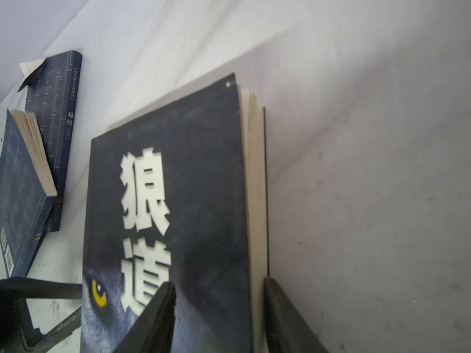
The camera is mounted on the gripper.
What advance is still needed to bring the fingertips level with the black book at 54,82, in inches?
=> 8 inches
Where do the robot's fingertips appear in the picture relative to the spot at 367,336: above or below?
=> above
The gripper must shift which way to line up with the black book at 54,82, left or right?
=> left
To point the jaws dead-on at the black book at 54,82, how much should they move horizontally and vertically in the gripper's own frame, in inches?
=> left 7 inches, up 3 inches
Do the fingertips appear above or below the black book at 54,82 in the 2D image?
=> below
